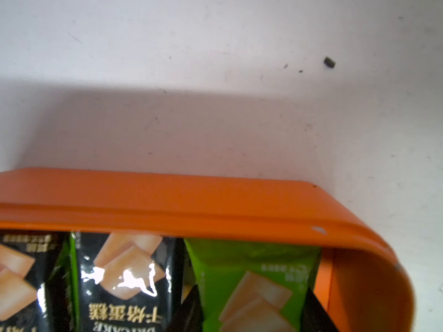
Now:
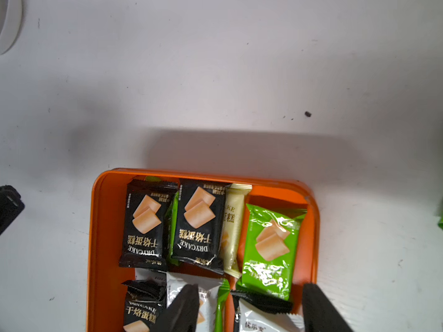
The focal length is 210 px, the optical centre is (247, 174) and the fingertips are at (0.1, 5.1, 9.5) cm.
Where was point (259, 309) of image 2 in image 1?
out of view
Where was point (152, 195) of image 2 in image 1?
[8, 240]
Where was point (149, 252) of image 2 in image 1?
out of view
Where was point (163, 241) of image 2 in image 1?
[56, 323]
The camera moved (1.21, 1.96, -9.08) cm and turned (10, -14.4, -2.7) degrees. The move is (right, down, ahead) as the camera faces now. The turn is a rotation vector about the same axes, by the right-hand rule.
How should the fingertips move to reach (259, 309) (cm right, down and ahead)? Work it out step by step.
Same point in image 1: out of view, so can't triangulate
Depth by eye ≈ 17.2 cm
Right of the camera ≈ 1.0 cm
Down from the camera ≈ 10.3 cm
Offset = (right, down, depth) - fingertips = (1.0, 10.3, 17.2) - (0.1, 5.1, 9.5) = (0.9, 5.2, 7.7) cm
Between the fingers? no
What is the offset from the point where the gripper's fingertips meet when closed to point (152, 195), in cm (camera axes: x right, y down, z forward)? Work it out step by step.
Same point in image 1: (8, 240)
Lens distortion: small
Corrected for the turn = (8, 240) rotated by (-10, 14.4, 2.7) degrees = (92, 255)
Parallax in x = 92 - 152 = -60 px
Pixels from centre = 92 - 247 = -155 px
Depth = (focal length * move right - pixels from centre * move ahead) / parallax = (210 * 1.21 - (-155) * (-9.08)) / (-60) = (254.1 - 1407.4) / (-60) = -1153.3 / (-60) = 19.2 cm
Right of the camera ≈ -8.7 cm
Down from the camera ≈ 1.7 cm
Offset = (right, down, depth) - fingertips = (-8.7, 1.7, 19.2) - (0.1, 5.1, 9.5) = (-8.8, -3.4, 9.7) cm
Between the fingers? no
